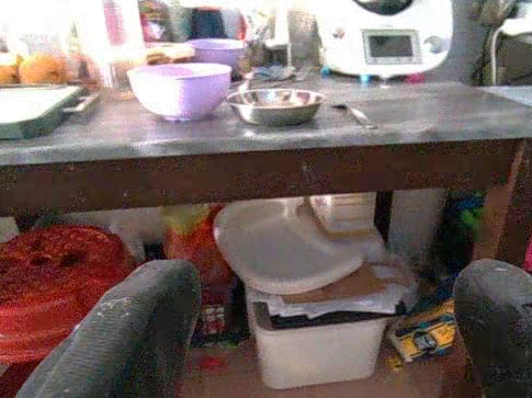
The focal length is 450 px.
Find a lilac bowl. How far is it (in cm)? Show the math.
Position in the image: (181, 92)
Opposite edges: (135, 95), (228, 88)
Span in the image = √((228 - 135)² + (95 - 88)²) = 93 px
Physical span ≈ 12.4 cm
Distance = focal length · physical span / span in the image = 450 · 12.4 / 93 = 60.0 cm
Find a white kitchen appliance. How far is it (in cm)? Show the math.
Position in the image: (386, 37)
Opposite edges: (320, 37), (451, 37)
Span in the image = 451 - 320 = 131 px
Physical span ≈ 27.0 cm
Distance = focal length · physical span / span in the image = 450 · 27.0 / 131 = 92.7 cm
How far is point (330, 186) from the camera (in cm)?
62.1
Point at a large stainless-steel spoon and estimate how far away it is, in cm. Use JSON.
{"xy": [357, 114], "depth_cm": 63.3}
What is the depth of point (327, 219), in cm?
120.6
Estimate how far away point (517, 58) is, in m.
1.093
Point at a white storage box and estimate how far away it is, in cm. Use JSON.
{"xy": [339, 352], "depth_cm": 106.7}
